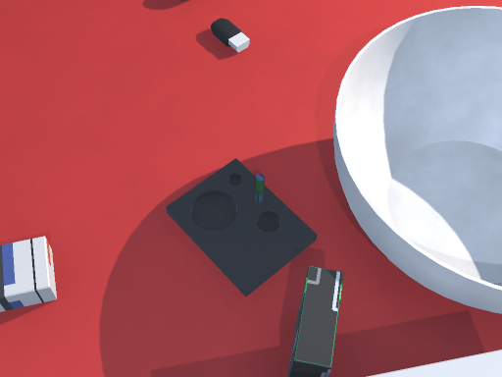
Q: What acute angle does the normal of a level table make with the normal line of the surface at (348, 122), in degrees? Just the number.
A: 67
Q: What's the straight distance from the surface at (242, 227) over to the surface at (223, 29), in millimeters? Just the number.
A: 195
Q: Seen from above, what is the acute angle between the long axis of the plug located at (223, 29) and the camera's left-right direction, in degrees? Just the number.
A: 50
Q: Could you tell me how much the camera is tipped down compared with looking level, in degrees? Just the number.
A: 57
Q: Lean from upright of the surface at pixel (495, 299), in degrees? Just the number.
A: 6
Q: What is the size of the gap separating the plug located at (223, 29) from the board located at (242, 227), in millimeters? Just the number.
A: 116
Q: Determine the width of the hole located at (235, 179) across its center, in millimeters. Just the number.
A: 10
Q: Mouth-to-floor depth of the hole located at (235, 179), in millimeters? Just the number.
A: 6
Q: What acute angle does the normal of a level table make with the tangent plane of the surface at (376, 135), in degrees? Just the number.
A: 43
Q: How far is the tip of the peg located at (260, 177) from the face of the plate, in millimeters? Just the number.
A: 28
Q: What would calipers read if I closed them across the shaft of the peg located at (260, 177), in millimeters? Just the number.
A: 6
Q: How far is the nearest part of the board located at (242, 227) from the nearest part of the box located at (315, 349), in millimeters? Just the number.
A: 32
